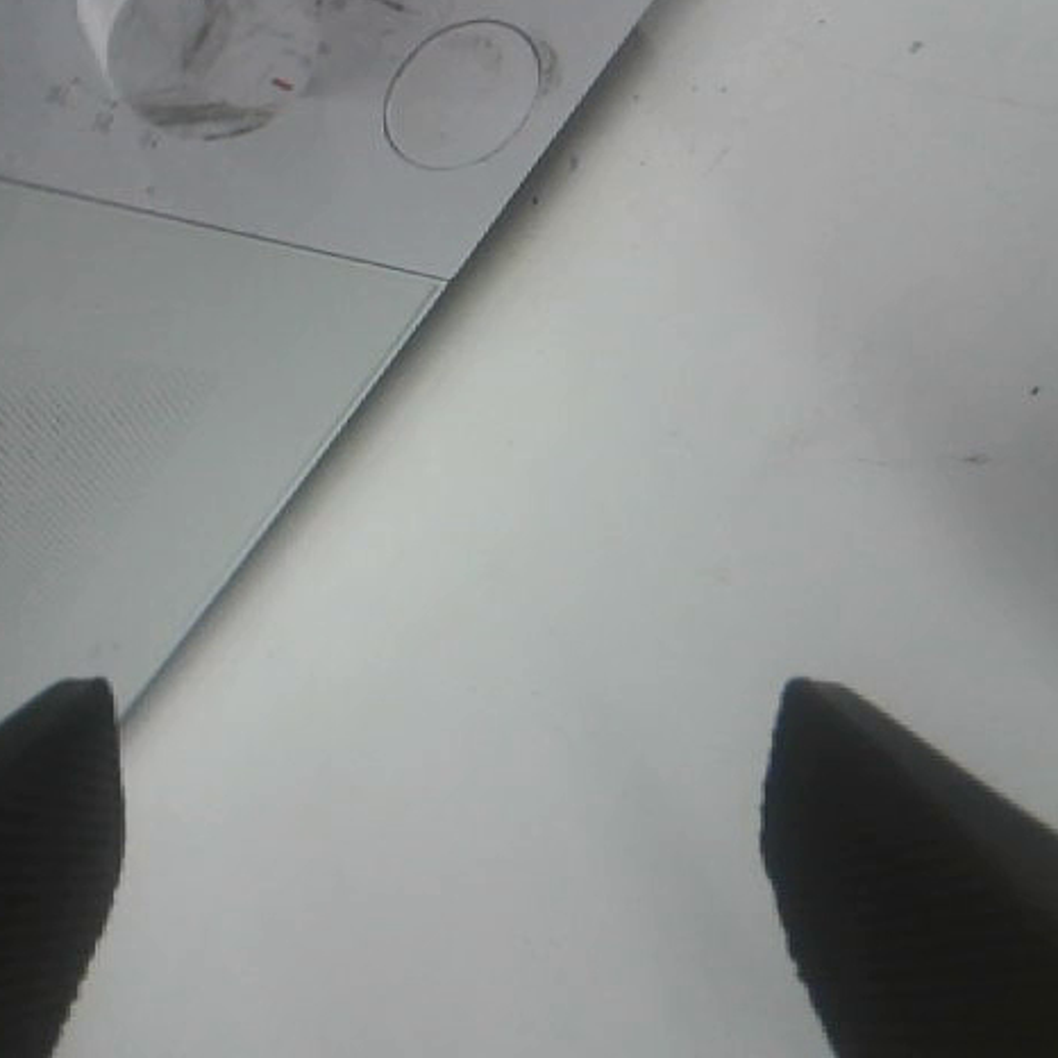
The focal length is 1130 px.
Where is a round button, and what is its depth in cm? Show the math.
Pixel: (464, 94)
Opposite edges: (402, 155), (523, 35)
Size in pixels = √((523 − 402)² + (155 − 35)²) = 170 px
True size ≈ 3.5 cm
Distance from the camera = focal length × true size ÷ size in pixels = 1130 × 3.5 ÷ 170 = 23.3 cm
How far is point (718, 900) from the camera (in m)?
0.230
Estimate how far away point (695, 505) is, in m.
0.242
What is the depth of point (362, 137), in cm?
23.8
